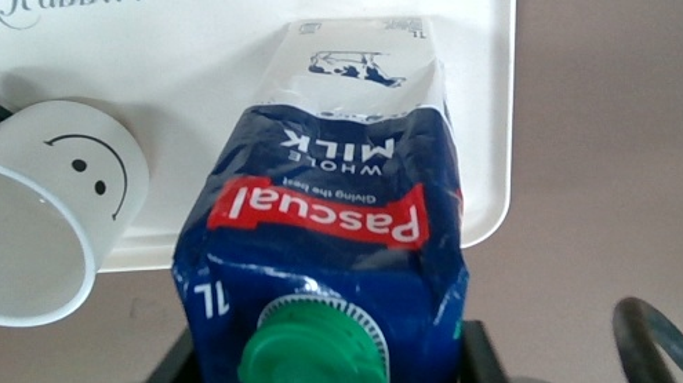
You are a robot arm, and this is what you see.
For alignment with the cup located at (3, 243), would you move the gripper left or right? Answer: left
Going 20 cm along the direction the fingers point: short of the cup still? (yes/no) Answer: No.
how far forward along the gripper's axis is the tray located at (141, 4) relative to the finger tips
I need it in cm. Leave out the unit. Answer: 13.8
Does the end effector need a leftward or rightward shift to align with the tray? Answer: left
